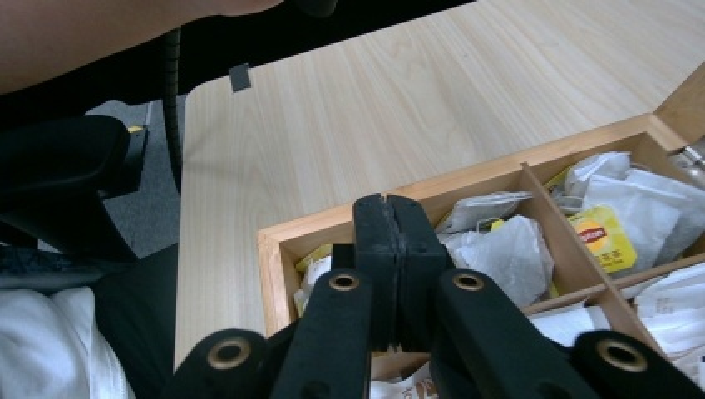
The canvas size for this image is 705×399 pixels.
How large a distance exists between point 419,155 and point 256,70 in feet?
0.743

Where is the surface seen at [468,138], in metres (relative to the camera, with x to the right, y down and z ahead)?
(0.098, -0.051, 0.305)

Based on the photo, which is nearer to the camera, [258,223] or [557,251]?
[557,251]

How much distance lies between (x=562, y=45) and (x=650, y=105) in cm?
10.2

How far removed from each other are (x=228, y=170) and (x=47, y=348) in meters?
0.188

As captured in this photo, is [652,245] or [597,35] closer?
[652,245]

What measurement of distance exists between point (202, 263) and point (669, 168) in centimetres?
30.1

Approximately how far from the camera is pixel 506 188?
0.644 ft

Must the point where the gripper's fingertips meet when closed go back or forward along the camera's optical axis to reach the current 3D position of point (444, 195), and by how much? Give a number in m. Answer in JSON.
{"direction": "forward", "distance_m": 0.080}

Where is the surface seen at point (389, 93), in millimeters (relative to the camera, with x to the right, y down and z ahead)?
(37, -103, 354)

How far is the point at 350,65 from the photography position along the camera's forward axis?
0.389 meters

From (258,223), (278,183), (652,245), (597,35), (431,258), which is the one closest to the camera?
(431,258)

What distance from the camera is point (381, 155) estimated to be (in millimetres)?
311

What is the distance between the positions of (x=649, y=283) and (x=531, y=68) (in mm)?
251

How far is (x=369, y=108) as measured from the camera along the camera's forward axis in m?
0.346

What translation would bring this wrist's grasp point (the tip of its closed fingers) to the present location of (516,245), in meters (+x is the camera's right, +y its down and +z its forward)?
(0.071, 0.016, 0.063)

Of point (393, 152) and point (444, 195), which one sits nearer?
point (444, 195)

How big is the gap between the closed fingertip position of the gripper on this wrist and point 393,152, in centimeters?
20.6

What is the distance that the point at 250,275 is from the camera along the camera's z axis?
0.876ft

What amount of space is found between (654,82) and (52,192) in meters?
0.520

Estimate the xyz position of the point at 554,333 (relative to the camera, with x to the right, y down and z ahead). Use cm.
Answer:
(8.7, 5.7, 15.3)

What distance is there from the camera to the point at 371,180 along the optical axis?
0.979 ft

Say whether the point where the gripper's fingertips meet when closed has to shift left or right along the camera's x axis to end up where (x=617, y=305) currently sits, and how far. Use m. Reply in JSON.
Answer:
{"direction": "right", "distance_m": 0.101}

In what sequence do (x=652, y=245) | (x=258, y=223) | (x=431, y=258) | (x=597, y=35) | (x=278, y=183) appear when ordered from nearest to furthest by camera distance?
(x=431, y=258), (x=652, y=245), (x=258, y=223), (x=278, y=183), (x=597, y=35)

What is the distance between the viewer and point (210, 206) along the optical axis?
31.0 cm

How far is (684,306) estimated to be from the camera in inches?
6.25

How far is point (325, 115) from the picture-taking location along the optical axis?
13.81 inches
